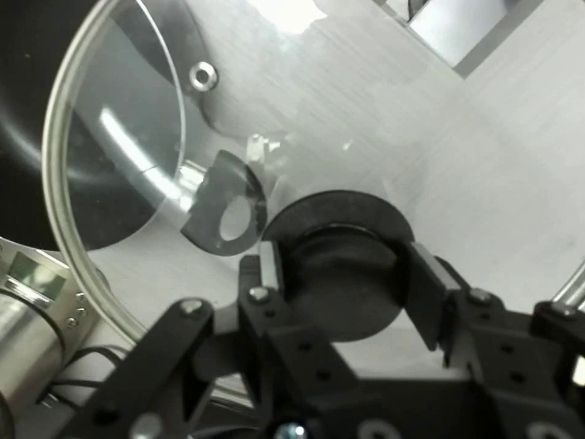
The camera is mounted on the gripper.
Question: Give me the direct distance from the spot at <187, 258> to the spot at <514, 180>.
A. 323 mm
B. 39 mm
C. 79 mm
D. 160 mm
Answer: A

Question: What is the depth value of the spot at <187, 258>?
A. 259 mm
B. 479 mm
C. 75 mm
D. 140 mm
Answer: B

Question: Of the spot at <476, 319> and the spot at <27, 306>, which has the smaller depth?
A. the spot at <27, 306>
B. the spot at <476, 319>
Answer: B

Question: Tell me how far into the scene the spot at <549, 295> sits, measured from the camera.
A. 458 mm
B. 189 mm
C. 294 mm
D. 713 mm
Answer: A

